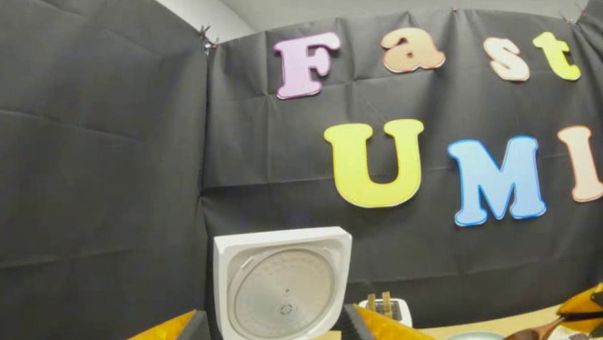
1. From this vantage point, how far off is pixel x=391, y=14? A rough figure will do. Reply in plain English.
From the viewpoint of this photo, pixel x=391, y=14 is 115 centimeters away.
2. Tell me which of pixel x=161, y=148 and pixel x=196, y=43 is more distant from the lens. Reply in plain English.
Depth comparison of pixel x=161, y=148 and pixel x=196, y=43: the farther is pixel x=196, y=43.
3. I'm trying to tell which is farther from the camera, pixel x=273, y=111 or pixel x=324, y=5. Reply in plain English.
As for pixel x=273, y=111 and pixel x=324, y=5, the farther away is pixel x=324, y=5.
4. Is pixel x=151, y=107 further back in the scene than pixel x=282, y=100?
no
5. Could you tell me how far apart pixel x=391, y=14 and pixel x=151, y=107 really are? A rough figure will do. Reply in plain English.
A string stretched from pixel x=391, y=14 to pixel x=151, y=107 would measure 117 centimeters.
